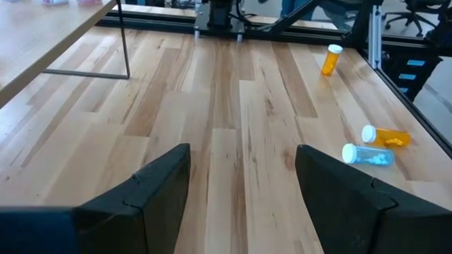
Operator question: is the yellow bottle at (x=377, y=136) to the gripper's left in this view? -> nope
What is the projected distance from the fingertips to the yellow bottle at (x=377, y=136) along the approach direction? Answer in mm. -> about 251 mm
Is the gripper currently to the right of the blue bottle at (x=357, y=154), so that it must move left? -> nope
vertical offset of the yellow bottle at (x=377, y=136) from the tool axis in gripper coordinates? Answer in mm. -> 109 mm down
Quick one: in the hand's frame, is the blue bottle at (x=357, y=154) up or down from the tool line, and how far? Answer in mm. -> 116 mm down
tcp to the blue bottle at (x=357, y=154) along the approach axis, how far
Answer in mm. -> about 210 mm
